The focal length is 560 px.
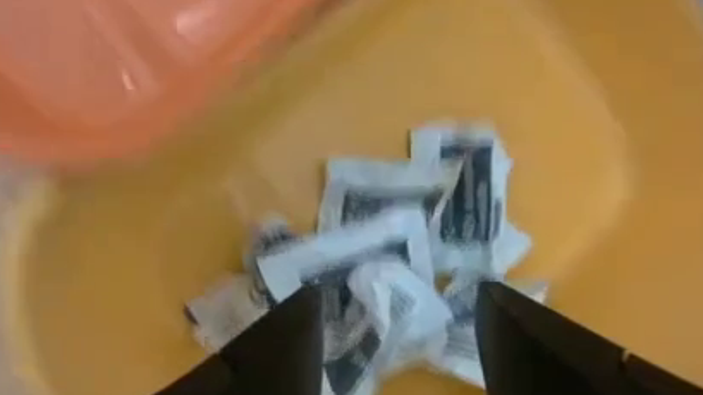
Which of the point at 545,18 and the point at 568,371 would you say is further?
the point at 545,18

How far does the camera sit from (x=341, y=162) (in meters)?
0.185

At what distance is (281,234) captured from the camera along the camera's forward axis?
174 mm

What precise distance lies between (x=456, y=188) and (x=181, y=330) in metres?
0.102

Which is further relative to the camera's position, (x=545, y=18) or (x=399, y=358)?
(x=545, y=18)

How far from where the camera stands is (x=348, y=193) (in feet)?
0.607

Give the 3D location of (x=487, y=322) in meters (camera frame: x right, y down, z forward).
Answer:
(0.024, 0.022, 0.097)

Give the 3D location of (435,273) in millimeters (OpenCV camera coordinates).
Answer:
(29, 27, 192)

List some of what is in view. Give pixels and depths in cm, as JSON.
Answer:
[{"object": "orange bin", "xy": [103, 0], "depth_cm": 16.4}]

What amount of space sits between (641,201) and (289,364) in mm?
186

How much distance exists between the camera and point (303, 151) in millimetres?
182

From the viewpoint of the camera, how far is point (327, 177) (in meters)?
0.184

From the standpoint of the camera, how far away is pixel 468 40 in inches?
7.91

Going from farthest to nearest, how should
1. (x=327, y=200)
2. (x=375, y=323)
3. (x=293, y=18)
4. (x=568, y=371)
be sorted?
(x=327, y=200)
(x=375, y=323)
(x=293, y=18)
(x=568, y=371)

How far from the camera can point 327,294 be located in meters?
0.161

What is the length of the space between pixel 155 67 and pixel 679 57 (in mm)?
170

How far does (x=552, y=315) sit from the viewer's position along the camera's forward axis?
0.087 m

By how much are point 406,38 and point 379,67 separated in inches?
0.58
